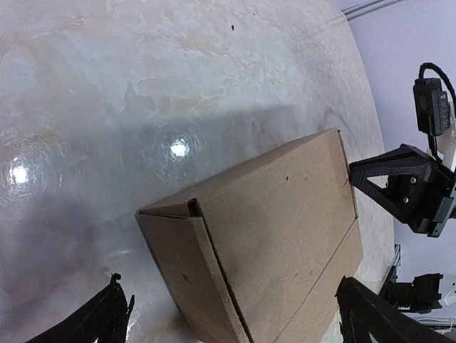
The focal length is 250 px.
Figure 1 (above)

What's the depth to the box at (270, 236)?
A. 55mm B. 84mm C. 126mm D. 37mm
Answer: C
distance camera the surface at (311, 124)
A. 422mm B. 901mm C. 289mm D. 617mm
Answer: C
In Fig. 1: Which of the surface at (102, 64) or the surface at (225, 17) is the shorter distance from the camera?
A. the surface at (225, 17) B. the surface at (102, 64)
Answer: B
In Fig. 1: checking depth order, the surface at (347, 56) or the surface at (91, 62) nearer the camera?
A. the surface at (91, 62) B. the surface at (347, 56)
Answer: A
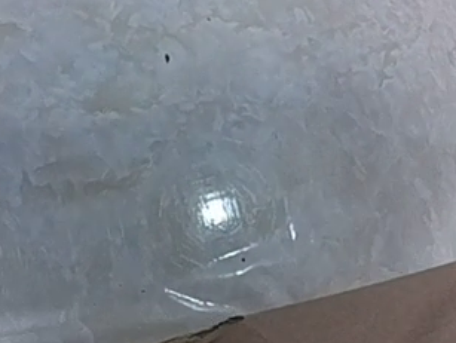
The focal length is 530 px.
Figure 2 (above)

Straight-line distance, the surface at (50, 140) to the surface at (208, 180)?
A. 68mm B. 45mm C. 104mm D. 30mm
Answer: C
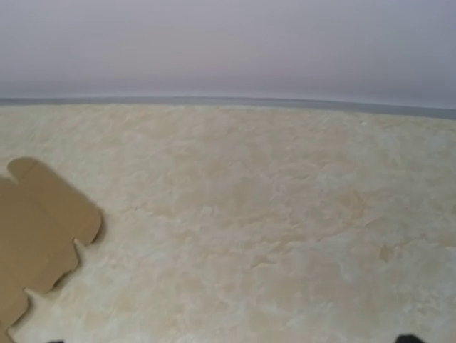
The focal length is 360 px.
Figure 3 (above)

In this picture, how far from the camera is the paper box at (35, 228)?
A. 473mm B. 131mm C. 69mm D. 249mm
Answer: A
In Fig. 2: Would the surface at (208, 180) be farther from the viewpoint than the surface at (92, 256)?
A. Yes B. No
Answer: A
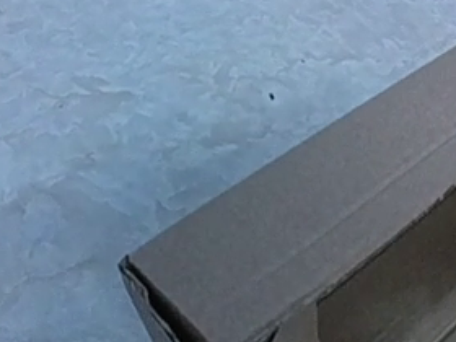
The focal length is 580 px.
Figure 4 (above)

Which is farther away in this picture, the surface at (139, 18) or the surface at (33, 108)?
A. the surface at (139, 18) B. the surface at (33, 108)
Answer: A
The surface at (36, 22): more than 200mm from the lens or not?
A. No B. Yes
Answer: B
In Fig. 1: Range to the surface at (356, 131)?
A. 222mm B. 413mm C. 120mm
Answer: B
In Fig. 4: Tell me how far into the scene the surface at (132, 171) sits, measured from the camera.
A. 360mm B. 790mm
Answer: A
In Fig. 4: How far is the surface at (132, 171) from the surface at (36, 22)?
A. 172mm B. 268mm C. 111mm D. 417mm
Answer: A
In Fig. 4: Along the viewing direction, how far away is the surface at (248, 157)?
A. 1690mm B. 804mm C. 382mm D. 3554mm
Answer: C
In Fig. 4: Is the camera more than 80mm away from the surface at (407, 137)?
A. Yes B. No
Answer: A
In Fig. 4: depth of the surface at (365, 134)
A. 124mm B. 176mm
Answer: B
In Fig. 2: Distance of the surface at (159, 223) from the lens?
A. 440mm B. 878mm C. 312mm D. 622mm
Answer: C
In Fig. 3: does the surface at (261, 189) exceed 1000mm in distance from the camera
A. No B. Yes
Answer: A
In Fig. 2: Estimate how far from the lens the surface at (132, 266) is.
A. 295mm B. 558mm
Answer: A
